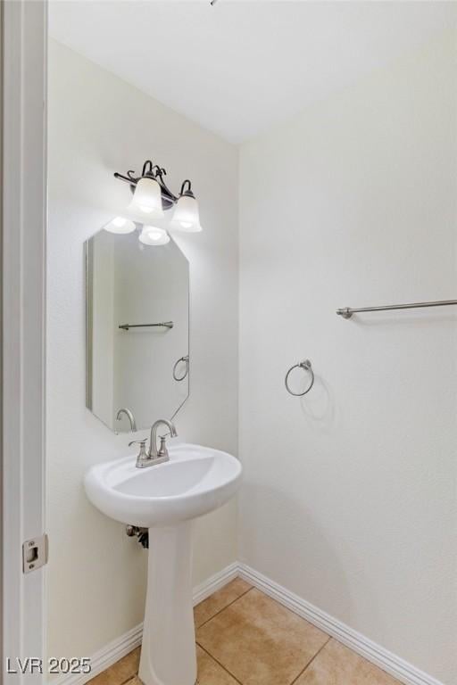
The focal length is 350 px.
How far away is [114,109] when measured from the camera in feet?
4.90

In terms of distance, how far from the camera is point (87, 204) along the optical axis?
1.41m

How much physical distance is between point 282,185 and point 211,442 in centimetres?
142

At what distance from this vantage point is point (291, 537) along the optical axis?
177 cm

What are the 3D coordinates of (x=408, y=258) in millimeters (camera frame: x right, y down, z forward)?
(722, -339, 1403)

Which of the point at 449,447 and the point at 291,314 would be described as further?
the point at 291,314

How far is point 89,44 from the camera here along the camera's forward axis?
1346 mm

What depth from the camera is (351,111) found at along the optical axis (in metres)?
1.57

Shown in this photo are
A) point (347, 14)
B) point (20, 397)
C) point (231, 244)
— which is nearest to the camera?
point (20, 397)

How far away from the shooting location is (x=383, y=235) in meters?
1.47

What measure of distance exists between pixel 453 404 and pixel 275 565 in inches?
48.7

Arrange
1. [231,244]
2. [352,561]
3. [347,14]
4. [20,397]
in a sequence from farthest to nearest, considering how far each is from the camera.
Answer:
[231,244] → [352,561] → [347,14] → [20,397]

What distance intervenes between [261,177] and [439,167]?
2.93 feet

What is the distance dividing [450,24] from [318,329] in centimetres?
122

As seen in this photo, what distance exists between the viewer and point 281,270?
72.3 inches

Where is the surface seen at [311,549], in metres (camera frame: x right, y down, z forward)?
(0.40, 1.00, 1.68)

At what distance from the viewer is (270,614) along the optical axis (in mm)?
1703

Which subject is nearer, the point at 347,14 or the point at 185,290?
the point at 347,14

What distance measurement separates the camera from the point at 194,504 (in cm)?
120

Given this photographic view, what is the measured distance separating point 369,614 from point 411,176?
1.83 m

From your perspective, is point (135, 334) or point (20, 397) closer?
point (20, 397)

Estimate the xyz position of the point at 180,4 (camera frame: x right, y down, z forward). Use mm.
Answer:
(-163, -1155, 1194)

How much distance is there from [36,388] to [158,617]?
120 centimetres
